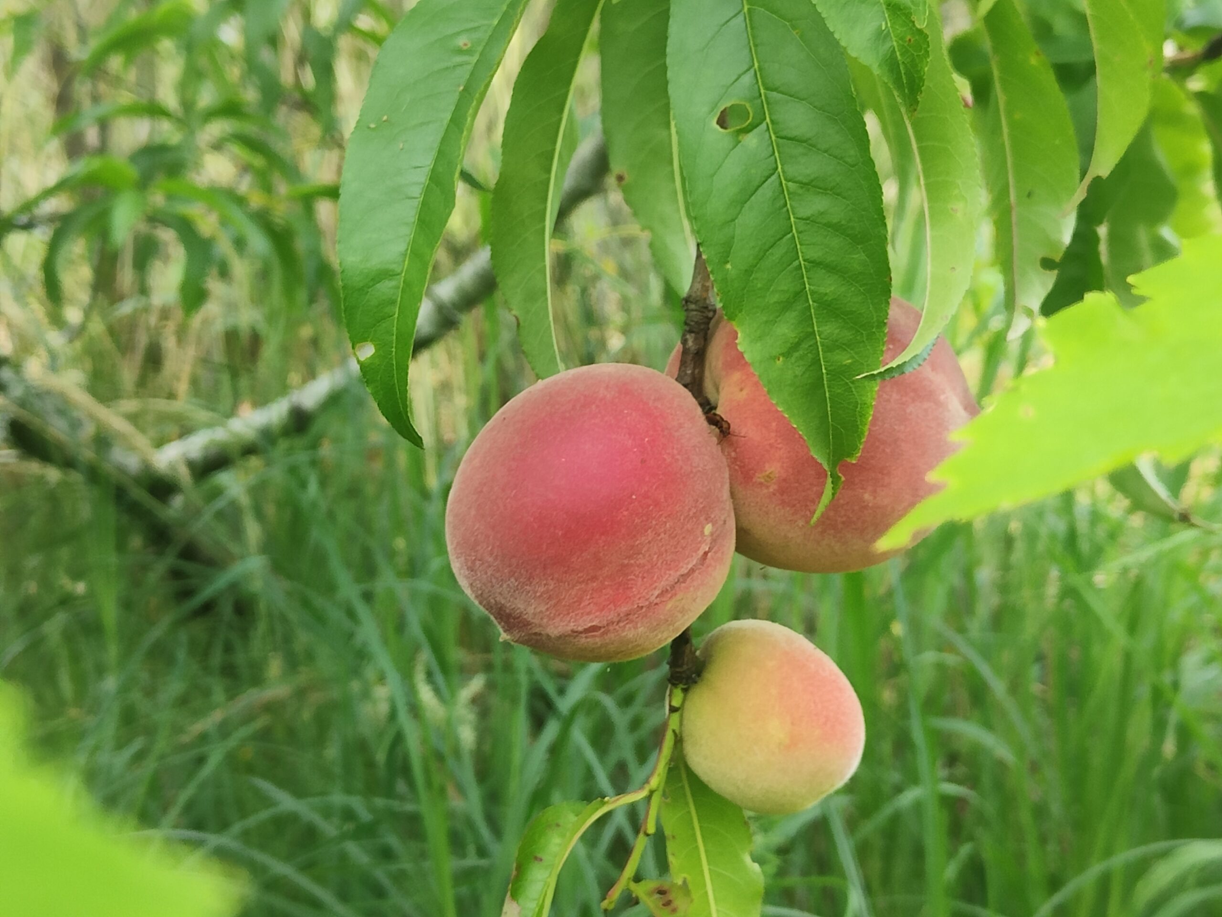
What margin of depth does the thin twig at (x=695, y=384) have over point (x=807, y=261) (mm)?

52 mm

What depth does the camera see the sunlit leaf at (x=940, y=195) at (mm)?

251 mm

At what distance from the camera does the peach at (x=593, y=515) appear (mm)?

247 mm

